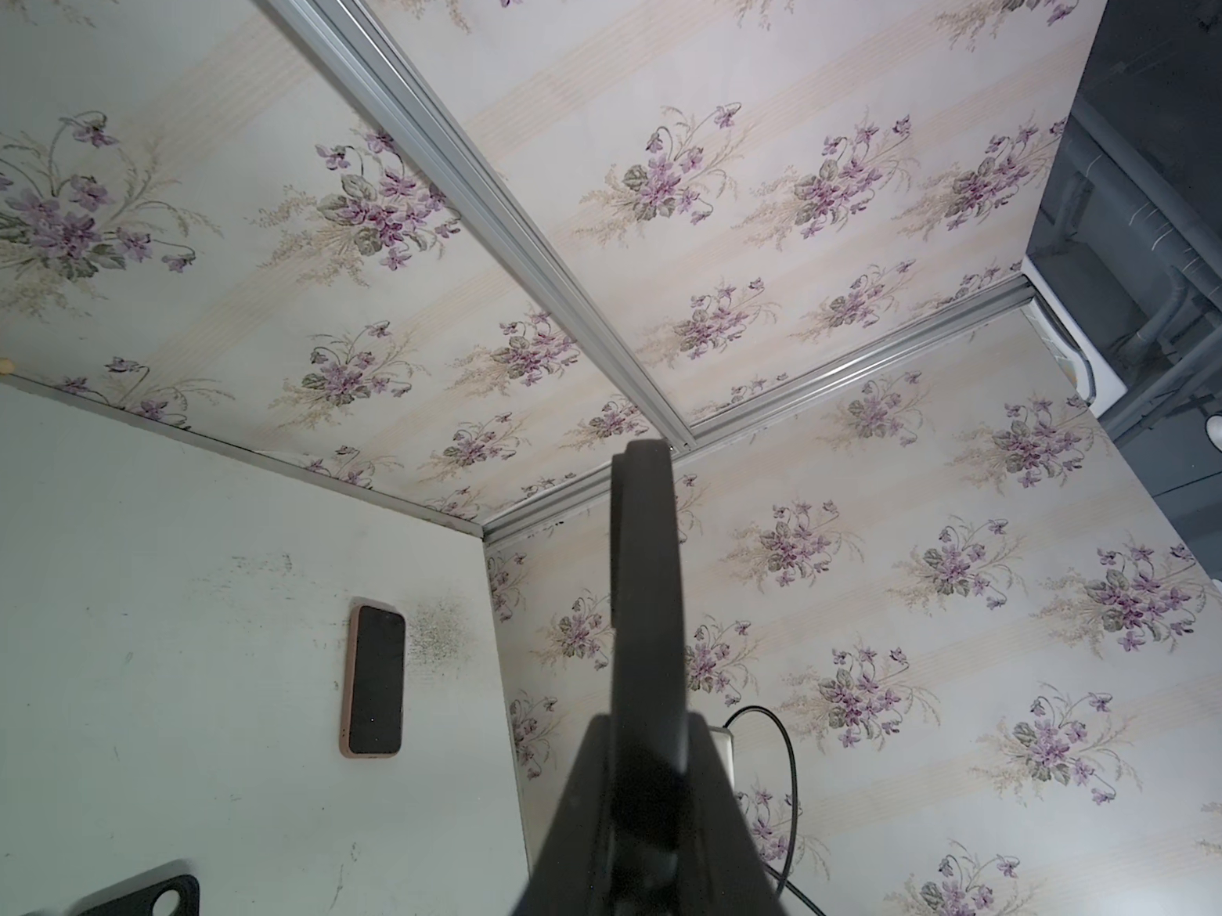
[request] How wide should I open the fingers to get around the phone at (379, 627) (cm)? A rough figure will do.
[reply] Around 6 cm across.
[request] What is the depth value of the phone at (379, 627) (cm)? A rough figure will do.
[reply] About 62 cm from the camera.
